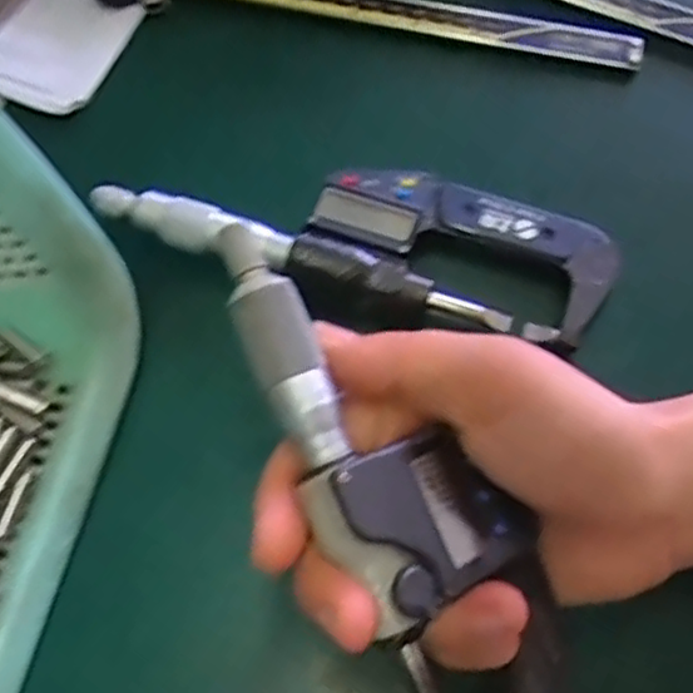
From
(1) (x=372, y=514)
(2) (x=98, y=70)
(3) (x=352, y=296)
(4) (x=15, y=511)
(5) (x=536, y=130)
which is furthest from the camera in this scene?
(5) (x=536, y=130)

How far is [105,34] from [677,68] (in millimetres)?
234

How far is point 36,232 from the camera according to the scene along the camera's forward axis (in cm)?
24.5

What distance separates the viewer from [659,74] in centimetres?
32.9

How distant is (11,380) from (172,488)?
0.210ft

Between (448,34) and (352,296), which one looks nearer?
(352,296)

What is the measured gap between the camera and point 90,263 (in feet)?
0.844

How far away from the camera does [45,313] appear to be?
10.50 inches

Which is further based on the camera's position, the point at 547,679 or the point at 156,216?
the point at 156,216

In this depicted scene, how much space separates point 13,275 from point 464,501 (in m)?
0.162

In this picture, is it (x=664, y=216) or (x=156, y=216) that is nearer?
(x=156, y=216)

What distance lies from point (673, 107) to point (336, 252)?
0.562 feet

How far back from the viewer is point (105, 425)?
0.269 m

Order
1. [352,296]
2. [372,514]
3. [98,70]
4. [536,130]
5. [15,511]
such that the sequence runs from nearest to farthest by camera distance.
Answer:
[372,514] < [15,511] < [352,296] < [98,70] < [536,130]

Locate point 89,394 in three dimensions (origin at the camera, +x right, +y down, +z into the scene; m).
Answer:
(-0.085, 0.016, 0.267)

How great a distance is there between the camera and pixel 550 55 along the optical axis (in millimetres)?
328

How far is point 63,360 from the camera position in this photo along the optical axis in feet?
0.881

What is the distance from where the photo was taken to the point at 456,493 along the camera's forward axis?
0.209 meters

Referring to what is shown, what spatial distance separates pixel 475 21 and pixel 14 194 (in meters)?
0.203

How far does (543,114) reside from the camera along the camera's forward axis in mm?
368

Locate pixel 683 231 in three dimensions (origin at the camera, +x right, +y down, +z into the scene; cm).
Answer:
(17.6, -6.0, 41.5)

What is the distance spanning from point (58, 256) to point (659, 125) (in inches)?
10.23

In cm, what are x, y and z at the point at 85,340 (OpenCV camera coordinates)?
(-8.6, -0.2, 26.6)
